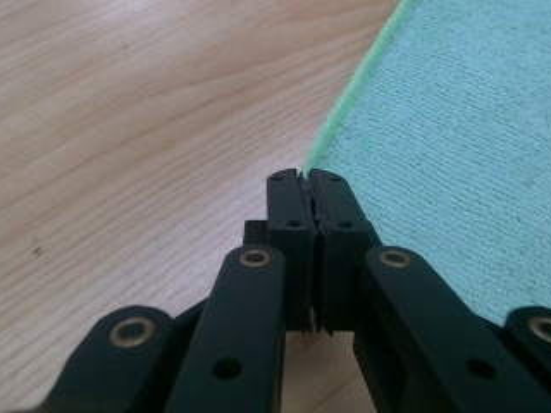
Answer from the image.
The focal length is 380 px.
Find the real distance, not the image one, between the point at (305, 143) and the point at (536, 159). (Unit: millimetres) about 80 mm
Where along the depth axis is the point at (142, 167), counting from the camera (millimetres)? about 123 mm
Based on this photo, what's the distance between the point at (498, 231) and the point at (111, 277) (millimetres)? about 120 mm
Is the point at (111, 277) less than 170 mm away from where the picture was taken? yes
